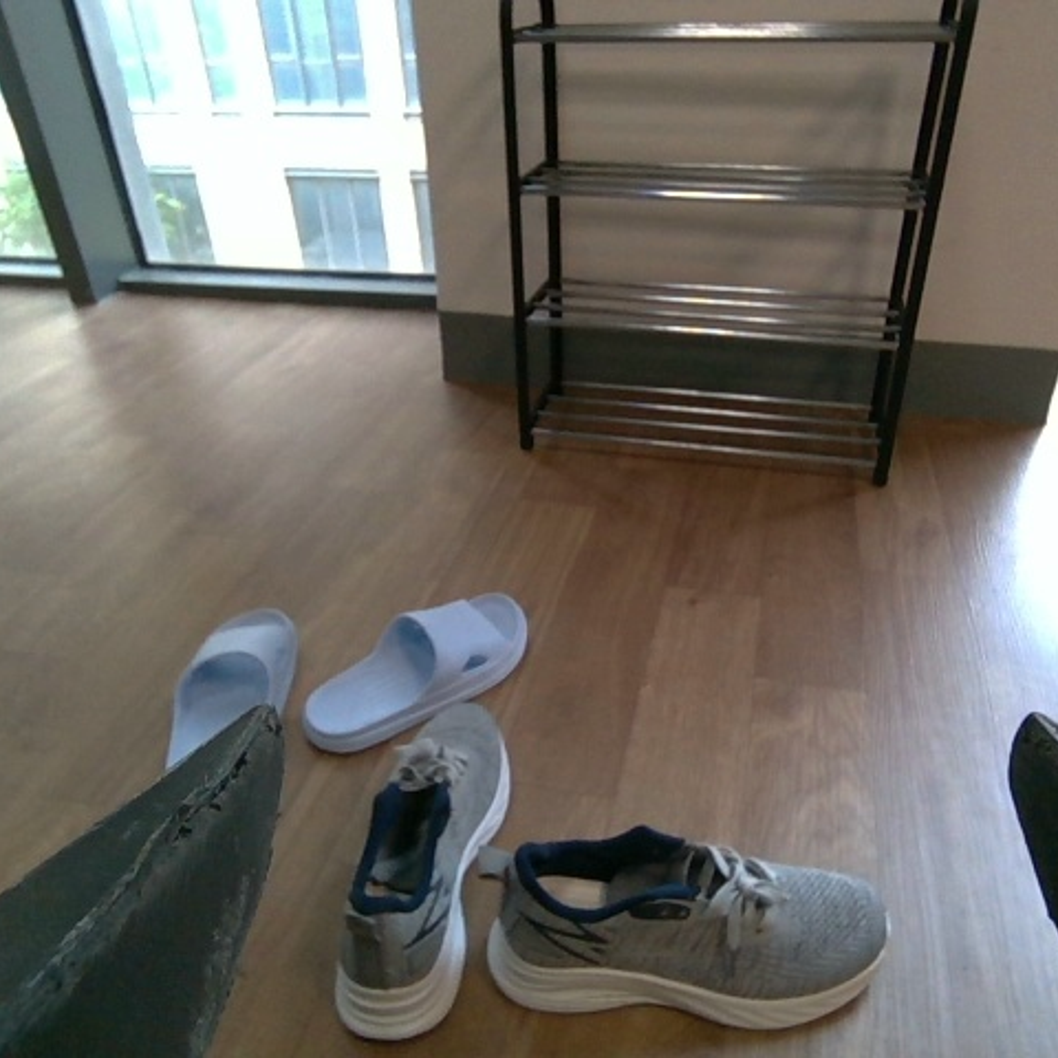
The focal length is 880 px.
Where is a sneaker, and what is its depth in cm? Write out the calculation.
Position in the image: (439, 805)
Edges: (362, 855), (462, 881)
Apparent size = sqrt((462 - 362)**2 + (881 - 855)**2) = 103 px
Physical size ~ 7.0 cm
Distance = focal length * physical size / apparent size = 880 * 7.0 / 103 = 59.8 cm
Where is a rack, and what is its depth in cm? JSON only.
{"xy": [779, 430], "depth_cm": 128.9}
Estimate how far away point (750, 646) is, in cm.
87.6
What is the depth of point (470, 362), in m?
1.416
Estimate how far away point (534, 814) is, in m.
0.710
